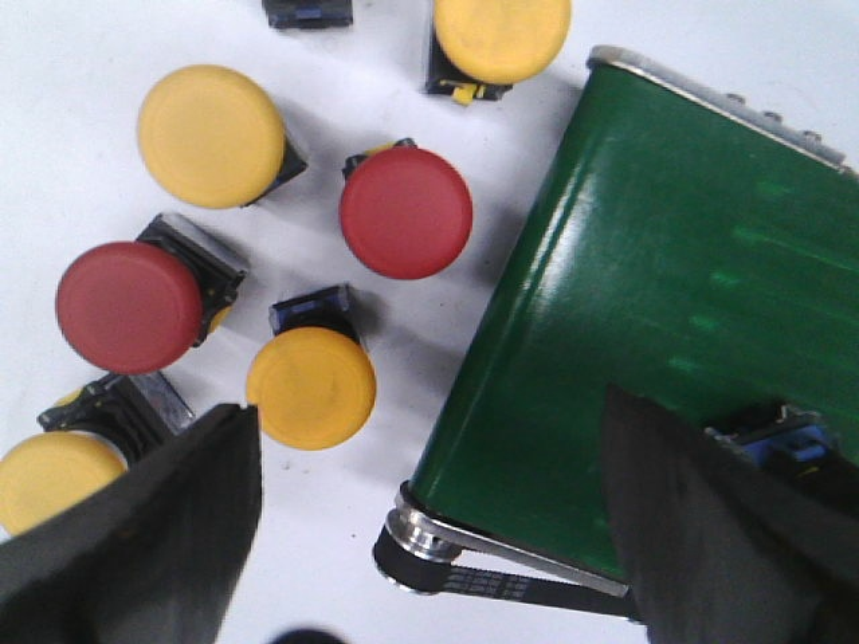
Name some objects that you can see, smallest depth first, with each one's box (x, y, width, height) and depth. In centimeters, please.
black plastic part: [0, 405, 262, 239], 7.8 cm
black plastic part: [601, 388, 258, 256], 8.2 cm
yellow round push button: [138, 64, 148, 144], 17.6 cm
yellow round push button: [434, 0, 138, 85], 18.0 cm
red round push button: [56, 241, 147, 133], 18.2 cm
red round push button: [340, 146, 132, 133], 18.6 cm
yellow round push button: [0, 432, 126, 103], 18.9 cm
yellow round push button: [247, 327, 129, 122], 19.5 cm
black plastic part: [341, 138, 76, 42], 21.7 cm
black plastic part: [424, 30, 89, 71], 21.8 cm
black plastic part: [38, 374, 138, 90], 22.1 cm
black plastic part: [137, 215, 110, 131], 22.2 cm
black plastic part: [244, 138, 63, 69], 22.5 cm
black plastic part: [270, 284, 90, 59], 24.0 cm

